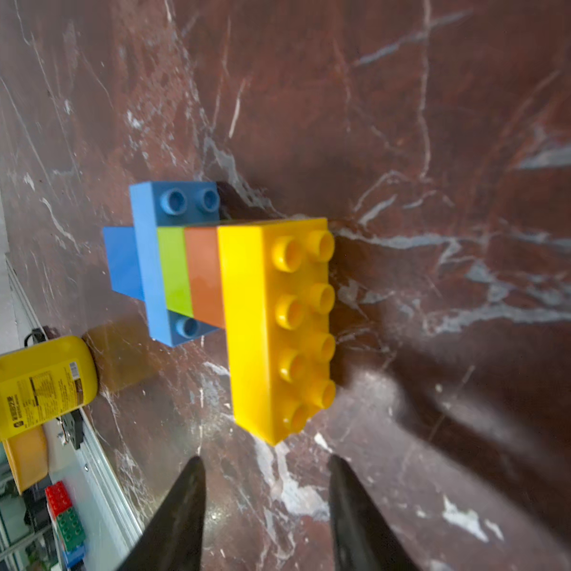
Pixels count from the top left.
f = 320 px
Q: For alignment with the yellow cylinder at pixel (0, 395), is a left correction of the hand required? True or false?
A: true
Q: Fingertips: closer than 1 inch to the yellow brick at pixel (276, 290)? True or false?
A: false
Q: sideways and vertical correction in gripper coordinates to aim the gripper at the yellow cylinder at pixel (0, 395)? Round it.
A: left: 0.23 meters / down: 0.12 meters
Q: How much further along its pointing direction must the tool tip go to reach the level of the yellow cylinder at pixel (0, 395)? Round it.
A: 0.15 meters
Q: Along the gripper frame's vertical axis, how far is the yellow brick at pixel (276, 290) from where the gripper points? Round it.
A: up: 0.05 meters
